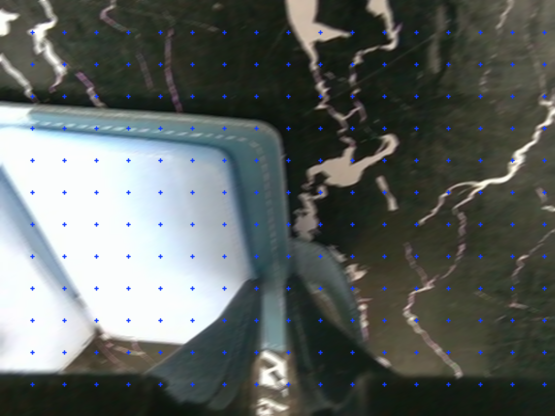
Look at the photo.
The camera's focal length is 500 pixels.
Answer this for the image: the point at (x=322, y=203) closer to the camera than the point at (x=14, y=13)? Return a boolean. false
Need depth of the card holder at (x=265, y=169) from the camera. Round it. 12 cm
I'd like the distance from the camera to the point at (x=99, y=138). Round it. 12 cm
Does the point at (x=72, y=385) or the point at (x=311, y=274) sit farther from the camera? the point at (x=311, y=274)
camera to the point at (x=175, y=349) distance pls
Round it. 9 cm
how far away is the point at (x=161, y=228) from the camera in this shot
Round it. 13 cm
